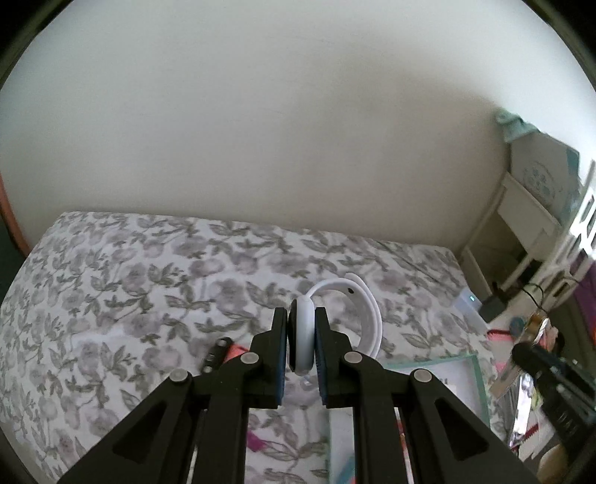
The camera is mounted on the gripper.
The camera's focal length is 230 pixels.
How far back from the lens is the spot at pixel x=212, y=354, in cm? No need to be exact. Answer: Approximately 28 cm
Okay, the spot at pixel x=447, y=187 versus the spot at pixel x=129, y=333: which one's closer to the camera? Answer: The spot at pixel x=129, y=333
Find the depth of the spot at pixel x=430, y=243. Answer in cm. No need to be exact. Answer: Approximately 59 cm
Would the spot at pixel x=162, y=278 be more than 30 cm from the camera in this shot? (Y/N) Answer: Y
